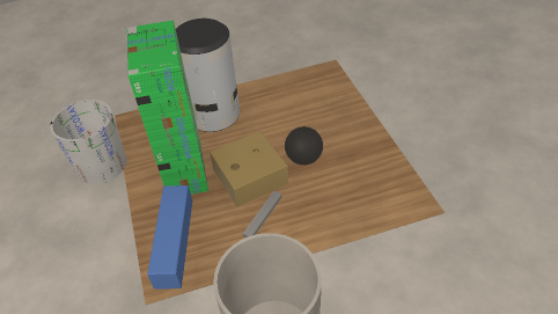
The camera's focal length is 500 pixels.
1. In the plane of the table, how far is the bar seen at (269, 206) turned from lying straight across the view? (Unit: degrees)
60
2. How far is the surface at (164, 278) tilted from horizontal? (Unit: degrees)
88
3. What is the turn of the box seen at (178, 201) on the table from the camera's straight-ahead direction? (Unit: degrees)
2
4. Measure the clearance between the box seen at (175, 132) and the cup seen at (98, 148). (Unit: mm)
42
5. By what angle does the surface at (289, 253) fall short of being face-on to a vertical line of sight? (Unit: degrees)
90
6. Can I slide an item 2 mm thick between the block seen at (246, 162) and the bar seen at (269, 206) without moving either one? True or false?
True.
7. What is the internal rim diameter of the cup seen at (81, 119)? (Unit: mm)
60
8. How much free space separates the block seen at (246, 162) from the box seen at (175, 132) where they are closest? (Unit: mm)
9
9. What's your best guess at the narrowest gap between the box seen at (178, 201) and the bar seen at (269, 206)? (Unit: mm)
56
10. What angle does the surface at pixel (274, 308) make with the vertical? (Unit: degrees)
90
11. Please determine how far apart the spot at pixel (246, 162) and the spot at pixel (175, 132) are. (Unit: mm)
91
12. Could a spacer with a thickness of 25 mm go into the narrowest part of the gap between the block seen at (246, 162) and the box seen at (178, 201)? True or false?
True.
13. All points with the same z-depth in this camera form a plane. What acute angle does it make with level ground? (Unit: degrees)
43
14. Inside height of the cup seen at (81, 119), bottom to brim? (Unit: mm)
69
